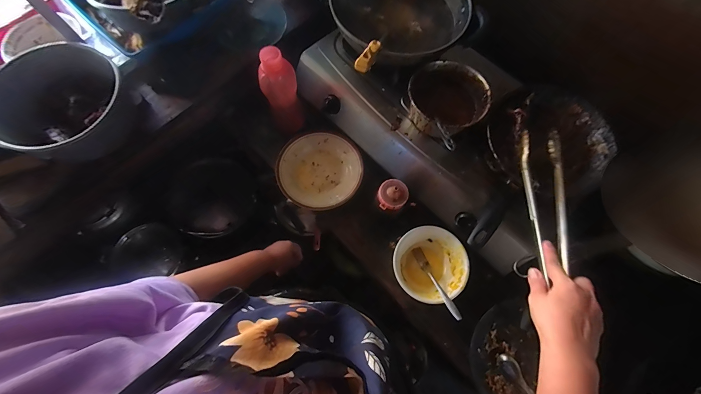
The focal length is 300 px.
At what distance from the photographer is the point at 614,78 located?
659 millimetres

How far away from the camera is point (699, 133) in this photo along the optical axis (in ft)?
2.03

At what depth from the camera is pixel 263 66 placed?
0.61 metres

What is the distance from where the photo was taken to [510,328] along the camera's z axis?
0.62 meters

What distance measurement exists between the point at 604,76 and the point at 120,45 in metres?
1.09

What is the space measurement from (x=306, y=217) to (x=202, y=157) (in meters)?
0.47

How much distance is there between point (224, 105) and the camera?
101.5cm

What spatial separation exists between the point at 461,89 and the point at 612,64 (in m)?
0.34

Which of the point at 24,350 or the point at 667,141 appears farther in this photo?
the point at 667,141

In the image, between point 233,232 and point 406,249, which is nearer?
point 406,249

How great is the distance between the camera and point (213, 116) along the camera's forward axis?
102.2cm

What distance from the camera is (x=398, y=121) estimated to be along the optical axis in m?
0.69

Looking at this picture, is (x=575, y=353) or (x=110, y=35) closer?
(x=575, y=353)

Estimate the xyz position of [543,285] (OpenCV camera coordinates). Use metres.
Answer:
(0.262, 0.121, 0.406)

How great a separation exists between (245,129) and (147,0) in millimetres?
522

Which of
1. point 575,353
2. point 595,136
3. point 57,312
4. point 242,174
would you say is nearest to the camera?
point 57,312

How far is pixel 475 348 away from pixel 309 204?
0.47 m

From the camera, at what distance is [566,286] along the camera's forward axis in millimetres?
375

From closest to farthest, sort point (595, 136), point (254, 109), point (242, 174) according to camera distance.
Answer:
point (595, 136) < point (254, 109) < point (242, 174)

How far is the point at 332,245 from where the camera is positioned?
1.29 m

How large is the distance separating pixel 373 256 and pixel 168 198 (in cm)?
91.0

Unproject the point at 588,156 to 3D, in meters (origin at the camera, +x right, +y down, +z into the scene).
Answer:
(0.498, -0.084, 0.624)

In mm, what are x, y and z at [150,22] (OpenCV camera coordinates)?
(-448, -391, 668)
